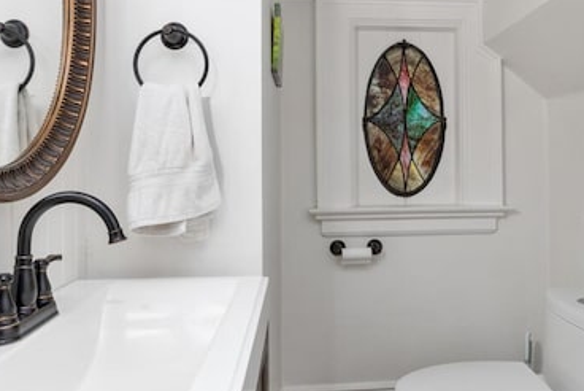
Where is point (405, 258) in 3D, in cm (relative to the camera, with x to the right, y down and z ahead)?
(51, 28, 223)

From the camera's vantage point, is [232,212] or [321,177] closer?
[232,212]

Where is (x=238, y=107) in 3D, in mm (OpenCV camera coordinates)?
(-133, -228, 1282)

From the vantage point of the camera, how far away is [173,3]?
4.18ft

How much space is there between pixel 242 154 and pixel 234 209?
139mm

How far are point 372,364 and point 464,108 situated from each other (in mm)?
1217

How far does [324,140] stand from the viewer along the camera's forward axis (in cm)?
220

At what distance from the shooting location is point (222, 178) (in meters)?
1.30

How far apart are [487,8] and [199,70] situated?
4.75ft

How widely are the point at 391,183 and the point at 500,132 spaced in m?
0.55

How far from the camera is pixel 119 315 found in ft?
3.36

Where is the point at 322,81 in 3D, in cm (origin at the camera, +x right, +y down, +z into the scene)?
(14, -50, 217)

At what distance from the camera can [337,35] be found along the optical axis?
216cm

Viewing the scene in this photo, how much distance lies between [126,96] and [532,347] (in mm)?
1963

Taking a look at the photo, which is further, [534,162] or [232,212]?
[534,162]

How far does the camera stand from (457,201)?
2.22m

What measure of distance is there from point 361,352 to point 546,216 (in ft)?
3.43

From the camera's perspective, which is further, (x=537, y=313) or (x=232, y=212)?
(x=537, y=313)

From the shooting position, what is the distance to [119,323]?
1008 mm

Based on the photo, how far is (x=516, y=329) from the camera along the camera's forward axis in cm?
226

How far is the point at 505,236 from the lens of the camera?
223 centimetres
